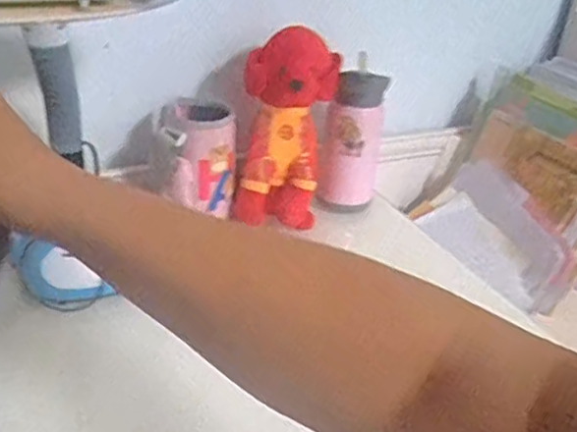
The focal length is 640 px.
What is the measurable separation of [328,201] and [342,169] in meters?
0.06

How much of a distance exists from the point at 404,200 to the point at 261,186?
33.8 centimetres

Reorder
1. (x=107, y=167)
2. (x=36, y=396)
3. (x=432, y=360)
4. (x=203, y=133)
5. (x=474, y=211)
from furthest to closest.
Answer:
(x=474, y=211), (x=107, y=167), (x=203, y=133), (x=36, y=396), (x=432, y=360)

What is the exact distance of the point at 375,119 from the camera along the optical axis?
2.723 ft

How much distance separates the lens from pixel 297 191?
0.82 metres

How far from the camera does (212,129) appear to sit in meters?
0.74

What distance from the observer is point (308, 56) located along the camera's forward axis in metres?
0.76

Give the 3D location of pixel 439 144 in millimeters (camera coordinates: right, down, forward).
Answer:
(245, -116, 1049)

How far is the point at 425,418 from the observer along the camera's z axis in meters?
0.30

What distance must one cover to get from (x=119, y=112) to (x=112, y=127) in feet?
0.07

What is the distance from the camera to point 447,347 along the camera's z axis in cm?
30.0

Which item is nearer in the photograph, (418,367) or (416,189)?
(418,367)

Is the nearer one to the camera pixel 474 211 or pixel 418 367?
pixel 418 367

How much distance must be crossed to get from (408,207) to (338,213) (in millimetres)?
208

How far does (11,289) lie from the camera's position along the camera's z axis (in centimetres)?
65.2

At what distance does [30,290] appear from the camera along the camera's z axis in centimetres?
65.5

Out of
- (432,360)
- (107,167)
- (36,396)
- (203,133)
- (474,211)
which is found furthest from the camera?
(474,211)

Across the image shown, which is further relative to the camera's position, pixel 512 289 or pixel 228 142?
pixel 512 289

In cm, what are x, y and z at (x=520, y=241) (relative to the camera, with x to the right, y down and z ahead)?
(32.2, 3.5, 90.3)

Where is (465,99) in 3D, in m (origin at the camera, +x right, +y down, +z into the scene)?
(0.312, -0.206, 1.146)

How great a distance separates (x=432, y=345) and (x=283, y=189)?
53.5 cm

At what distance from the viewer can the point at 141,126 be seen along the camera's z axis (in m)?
0.85

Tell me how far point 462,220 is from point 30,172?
29.63 inches
